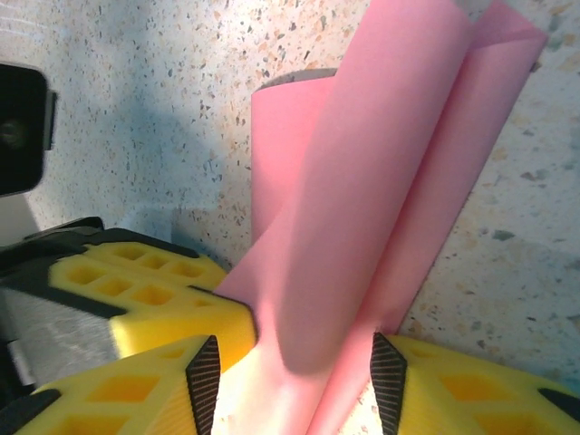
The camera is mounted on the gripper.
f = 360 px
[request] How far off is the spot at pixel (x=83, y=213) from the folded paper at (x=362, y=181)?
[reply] approx. 23.4 centimetres
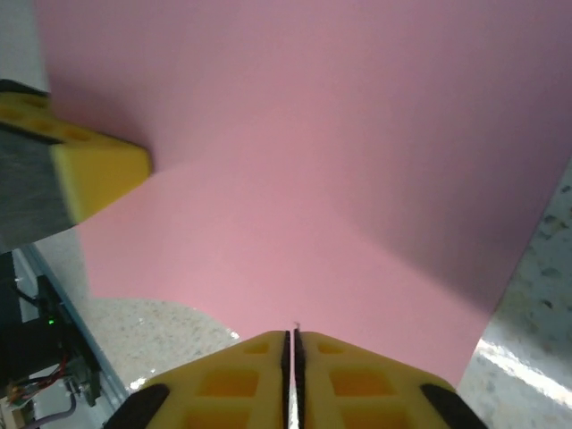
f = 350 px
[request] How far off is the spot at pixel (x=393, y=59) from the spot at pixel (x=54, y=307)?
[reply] approx. 50.1 centimetres
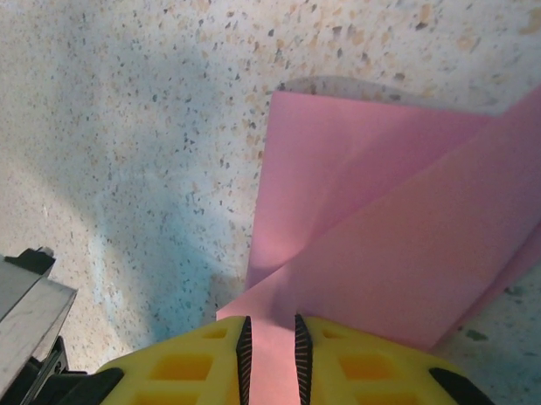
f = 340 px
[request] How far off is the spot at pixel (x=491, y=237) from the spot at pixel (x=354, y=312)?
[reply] approx. 3.7 centimetres
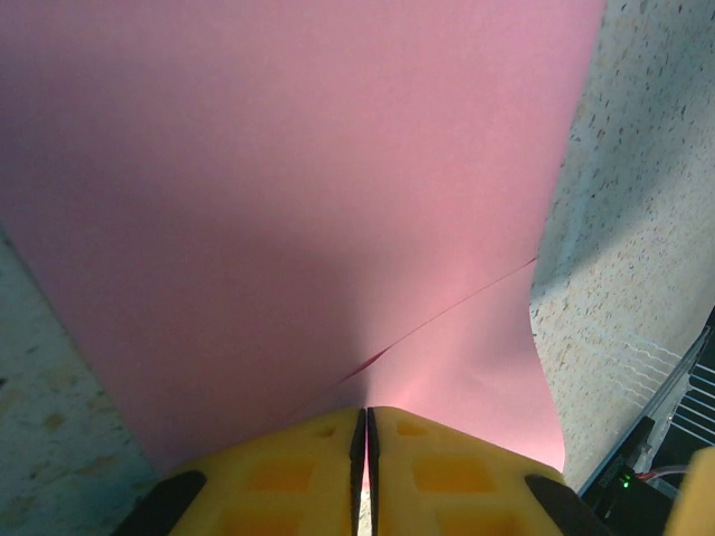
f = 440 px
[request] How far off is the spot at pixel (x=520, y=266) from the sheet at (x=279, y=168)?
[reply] approx. 8.2 centimetres
